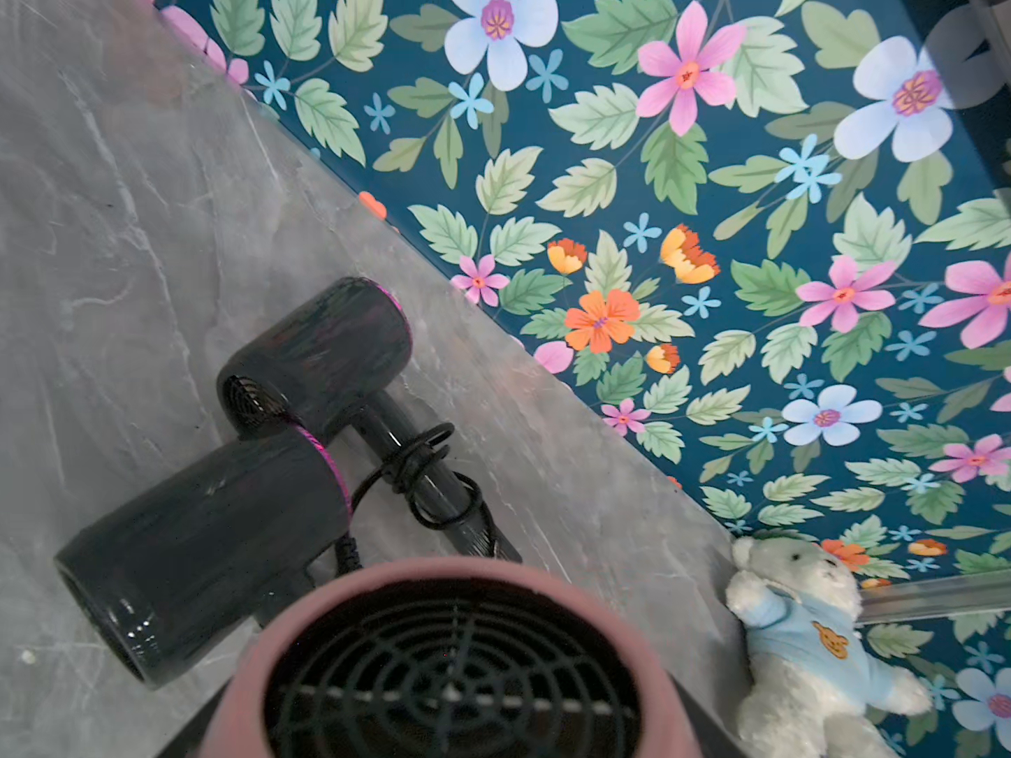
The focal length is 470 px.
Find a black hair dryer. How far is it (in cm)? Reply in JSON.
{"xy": [200, 558], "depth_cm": 20.4}
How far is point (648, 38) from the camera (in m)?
0.340
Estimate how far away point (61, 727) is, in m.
0.203
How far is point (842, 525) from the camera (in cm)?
61.6
